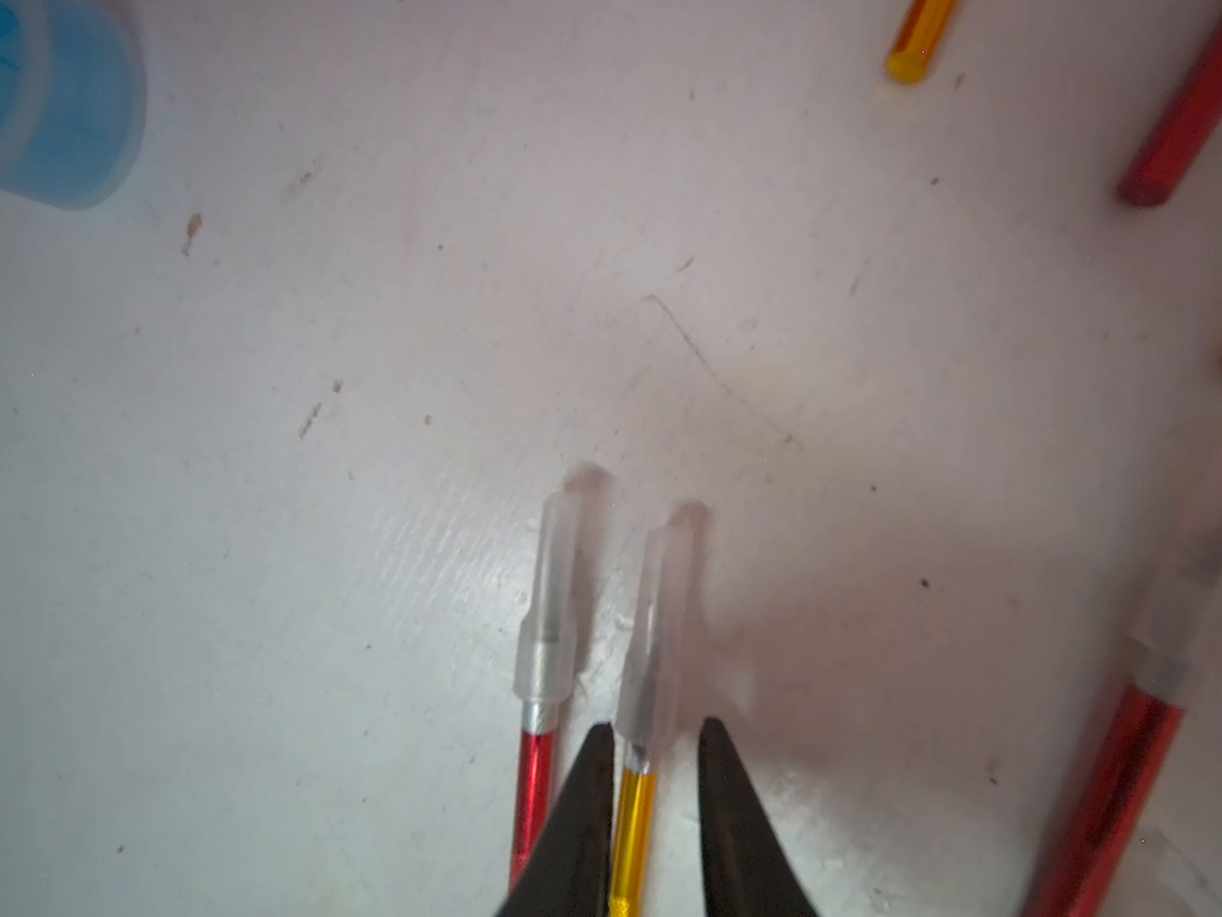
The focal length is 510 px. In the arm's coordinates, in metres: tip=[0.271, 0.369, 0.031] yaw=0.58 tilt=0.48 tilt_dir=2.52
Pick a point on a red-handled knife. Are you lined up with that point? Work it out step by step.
Red-handled knife: pixel (534, 785)
Where the gripper would land: (676, 710)
Gap right in the picture ≈ -0.031 m
Gap up in the picture ≈ -0.018 m
Picture right, in the arm's axes = (cos(yaw), sin(yaw)) = (cos(0.58), sin(0.58)) = (0.836, 0.548)
Picture up, in the arm's axes = (-sin(yaw), cos(yaw)) = (-0.548, 0.836)
Move = gap right · picture right + gap up · picture up = -0.031 · (0.836, 0.548) + (-0.018) · (-0.548, 0.836) = (-0.016, -0.032) m
Goal = tip + move = (0.271, 0.369) + (-0.016, -0.032) = (0.255, 0.337) m
Length of the move = √((-0.016)² + (-0.032)²) = 0.036 m
Lined up (within 0.02 m)? 0.036 ≥ 0.02, so no
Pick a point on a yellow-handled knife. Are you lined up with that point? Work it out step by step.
Yellow-handled knife: pixel (633, 811)
Where the gripper would land: (676, 710)
Gap right in the picture ≈ -0.009 m
Gap up in the picture ≈ -0.021 m
Picture right, in the arm's axes = (cos(yaw), sin(yaw)) = (cos(0.58), sin(0.58)) = (0.836, 0.548)
Picture up, in the arm's axes = (-sin(yaw), cos(yaw)) = (-0.548, 0.836)
Move = gap right · picture right + gap up · picture up = -0.009 · (0.836, 0.548) + (-0.021) · (-0.548, 0.836) = (0.004, -0.022) m
Goal = tip + move = (0.271, 0.369) + (0.004, -0.022) = (0.275, 0.347) m
Length of the move = √(0.004² + (-0.022)²) = 0.022 m
Lined up (within 0.02 m)? 0.022 ≥ 0.02, so no
